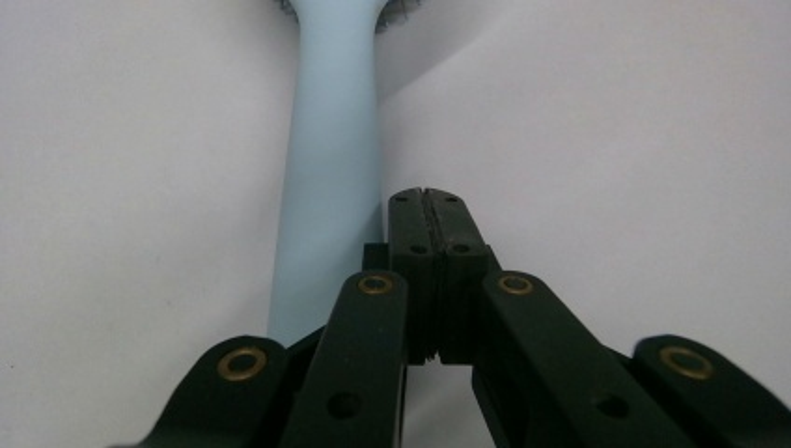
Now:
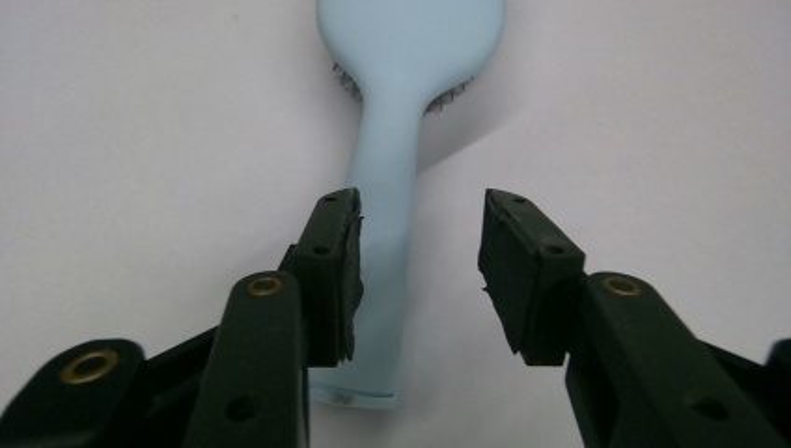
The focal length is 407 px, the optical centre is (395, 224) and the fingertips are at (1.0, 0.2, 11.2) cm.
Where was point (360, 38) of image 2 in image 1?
out of view
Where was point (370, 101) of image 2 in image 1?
[307, 29]
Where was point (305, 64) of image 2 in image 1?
out of view
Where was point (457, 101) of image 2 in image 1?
[426, 6]
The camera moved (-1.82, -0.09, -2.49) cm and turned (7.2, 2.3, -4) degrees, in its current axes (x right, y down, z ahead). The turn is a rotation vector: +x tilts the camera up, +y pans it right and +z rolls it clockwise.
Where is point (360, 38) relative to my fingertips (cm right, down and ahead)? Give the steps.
Match in image 1: out of view, so can't triangulate
Depth by eye ~ 14.5 cm
Right of the camera = (x - centre x) * depth / focal length = (360 - 395) * 14.5 / 407 = -1.2 cm
Down from the camera = (y - centre y) * depth / focal length = (38 - 224) * 14.5 / 407 = -6.6 cm
From the fingertips = (right, down, depth) - fingertips = (-1.2, -6.6, 14.5) - (1.0, 0.2, 11.2) = (-2.2, -6.8, 3.3) cm
If I closed now, would that point be between the fingertips? no
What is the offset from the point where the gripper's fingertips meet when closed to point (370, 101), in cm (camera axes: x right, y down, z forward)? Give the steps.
Match in image 1: (307, 29)
Lens distortion: small
Corrected for the turn = (307, 29) rotated by (-7.2, -2.3, 4) degrees = (306, 81)
Disparity in x = 306 - 370 = -64 px
Pixels from centre = 306 - 395 = -89 px
Depth = (focal length * move right - pixels from centre * move ahead) / disparity = (407 * (-1.82) - (-89) * (-2.49)) / (-64) = (-740.74 - 221.61) / (-64) = -962.35 / (-64) = 15.0 cm
Right of the camera = (x - centre x) * depth / focal length = (370 - 395) * 15.0 / 407 = -0.9 cm
Down from the camera = (y - centre y) * depth / focal length = (101 - 224) * 15.0 / 407 = -4.5 cm
From the fingertips = (right, down, depth) - fingertips = (-0.9, -4.5, 15.0) - (1.0, 0.2, 11.2) = (-1.9, -4.7, 3.8) cm
If I closed now, would that point be between the fingertips? no
